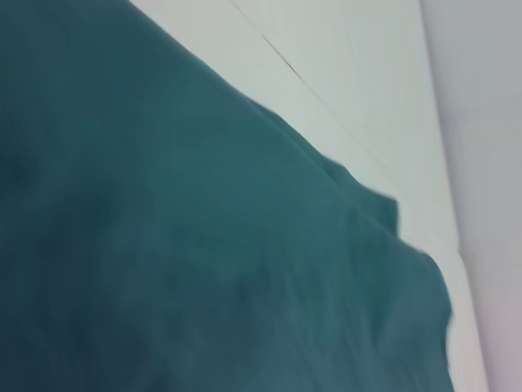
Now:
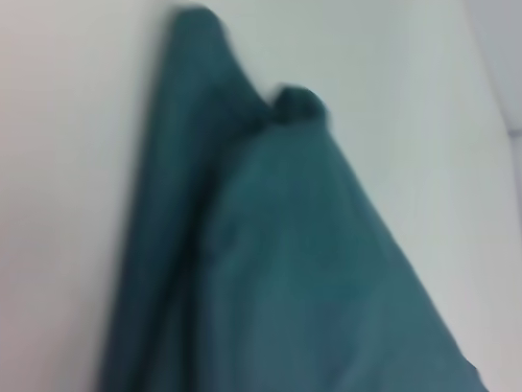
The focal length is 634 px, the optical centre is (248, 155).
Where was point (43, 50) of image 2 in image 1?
out of view
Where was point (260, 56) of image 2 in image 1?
out of view
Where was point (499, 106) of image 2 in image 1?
out of view
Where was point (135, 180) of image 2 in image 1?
out of view
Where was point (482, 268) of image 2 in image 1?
[362, 58]
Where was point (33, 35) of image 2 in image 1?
out of view
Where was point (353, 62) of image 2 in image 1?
out of view
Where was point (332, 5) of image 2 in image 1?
out of view
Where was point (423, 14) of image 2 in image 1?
out of view
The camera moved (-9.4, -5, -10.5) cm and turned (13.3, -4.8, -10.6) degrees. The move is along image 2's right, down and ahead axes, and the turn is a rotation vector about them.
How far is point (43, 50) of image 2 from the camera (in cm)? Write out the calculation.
Match in image 1: out of view, so can't triangulate
Depth by eye ≈ 17.8 cm
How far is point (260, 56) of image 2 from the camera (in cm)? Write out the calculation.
Match in image 1: out of view, so can't triangulate
Depth by eye ≈ 30.3 cm
